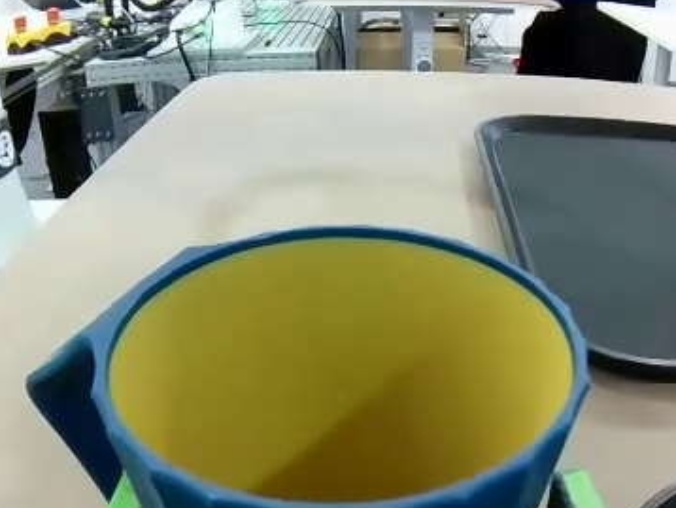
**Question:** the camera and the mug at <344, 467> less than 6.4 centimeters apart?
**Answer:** No

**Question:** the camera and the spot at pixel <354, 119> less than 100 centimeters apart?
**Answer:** Yes

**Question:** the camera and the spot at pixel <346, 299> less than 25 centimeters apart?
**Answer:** Yes

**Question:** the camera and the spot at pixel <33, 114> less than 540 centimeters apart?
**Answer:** Yes

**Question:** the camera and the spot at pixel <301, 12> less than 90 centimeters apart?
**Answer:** No

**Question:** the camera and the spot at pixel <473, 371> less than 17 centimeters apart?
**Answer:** Yes

